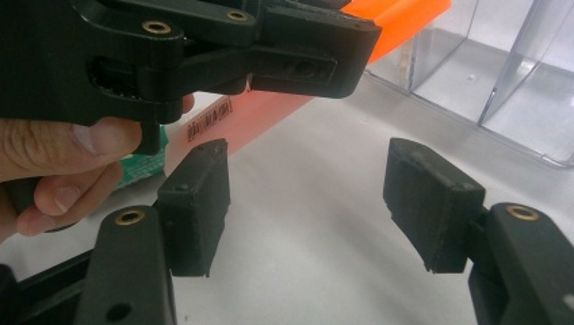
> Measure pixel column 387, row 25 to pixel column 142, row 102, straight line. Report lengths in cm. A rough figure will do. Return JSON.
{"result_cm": 8}
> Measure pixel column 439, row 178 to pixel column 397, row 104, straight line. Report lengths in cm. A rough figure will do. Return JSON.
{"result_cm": 10}
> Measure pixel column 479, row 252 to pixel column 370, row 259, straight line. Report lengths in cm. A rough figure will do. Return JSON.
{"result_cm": 6}
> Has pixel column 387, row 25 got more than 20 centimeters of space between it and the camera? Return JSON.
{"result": false}
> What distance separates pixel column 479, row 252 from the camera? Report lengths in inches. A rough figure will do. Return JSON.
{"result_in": 3}
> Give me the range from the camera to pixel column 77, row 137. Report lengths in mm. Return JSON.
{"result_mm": 65}
